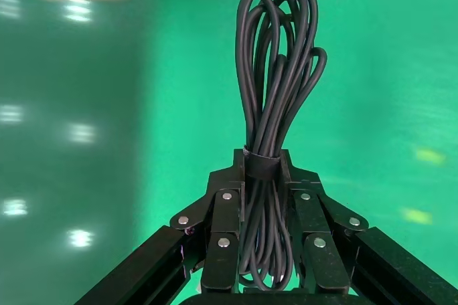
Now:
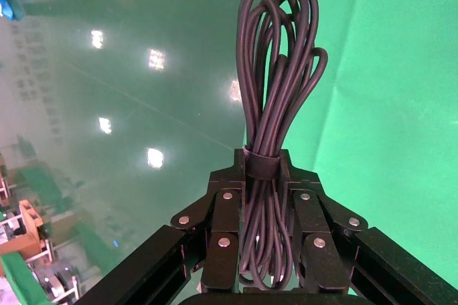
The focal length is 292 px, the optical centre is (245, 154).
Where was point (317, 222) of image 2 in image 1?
on the gripper
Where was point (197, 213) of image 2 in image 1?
on the gripper
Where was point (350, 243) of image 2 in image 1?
on the gripper
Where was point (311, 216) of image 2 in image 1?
on the gripper
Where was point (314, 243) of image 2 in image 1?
on the gripper
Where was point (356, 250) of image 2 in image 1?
on the gripper
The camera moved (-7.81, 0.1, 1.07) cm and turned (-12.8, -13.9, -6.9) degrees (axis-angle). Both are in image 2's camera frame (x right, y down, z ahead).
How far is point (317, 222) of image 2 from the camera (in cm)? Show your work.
Same point in image 1: it moves with the camera, so can't triangulate
Depth ≈ 10.5 cm
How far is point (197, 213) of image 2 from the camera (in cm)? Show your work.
Same point in image 1: it moves with the camera, so can't triangulate
Depth ≈ 11.3 cm
